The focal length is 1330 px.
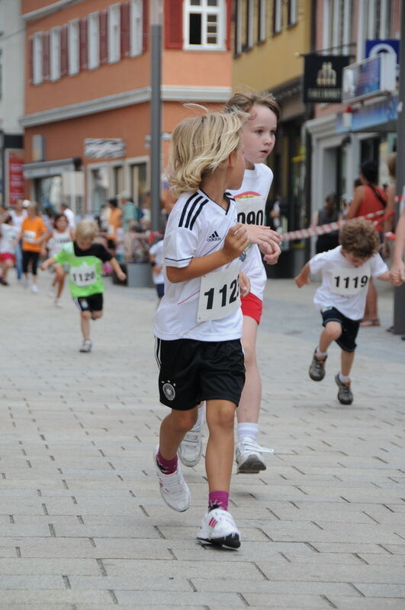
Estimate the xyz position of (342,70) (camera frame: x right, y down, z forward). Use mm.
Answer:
(2597, -4364, 24734)

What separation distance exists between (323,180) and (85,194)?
18.7 m

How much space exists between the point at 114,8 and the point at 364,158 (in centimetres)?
1953

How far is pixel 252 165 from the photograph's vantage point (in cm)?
643

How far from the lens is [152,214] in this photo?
24609 millimetres

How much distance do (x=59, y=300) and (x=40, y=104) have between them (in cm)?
2953

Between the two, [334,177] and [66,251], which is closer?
[66,251]

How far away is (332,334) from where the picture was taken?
8.99 m

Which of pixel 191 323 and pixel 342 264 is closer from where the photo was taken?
pixel 191 323

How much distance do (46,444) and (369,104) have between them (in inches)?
682

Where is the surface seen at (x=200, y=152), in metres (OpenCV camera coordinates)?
(-0.01, -0.57, 4.98)

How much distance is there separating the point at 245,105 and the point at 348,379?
3222 millimetres

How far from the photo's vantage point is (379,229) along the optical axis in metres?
17.4

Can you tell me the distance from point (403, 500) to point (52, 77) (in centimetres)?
4412

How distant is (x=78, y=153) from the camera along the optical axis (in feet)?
151

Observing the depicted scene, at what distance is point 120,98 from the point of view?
1650 inches

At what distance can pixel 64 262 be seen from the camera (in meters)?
13.9

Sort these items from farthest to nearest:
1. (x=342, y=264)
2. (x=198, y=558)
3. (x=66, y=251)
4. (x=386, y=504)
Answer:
(x=66, y=251) → (x=342, y=264) → (x=386, y=504) → (x=198, y=558)

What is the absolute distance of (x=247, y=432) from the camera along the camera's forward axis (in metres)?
6.07

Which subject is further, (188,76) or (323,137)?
(188,76)

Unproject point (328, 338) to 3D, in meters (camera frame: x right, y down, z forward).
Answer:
(0.85, 0.23, 9.02)

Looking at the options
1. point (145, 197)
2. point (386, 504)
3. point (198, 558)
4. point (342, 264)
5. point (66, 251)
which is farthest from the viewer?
point (145, 197)

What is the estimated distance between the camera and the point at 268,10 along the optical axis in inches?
1273
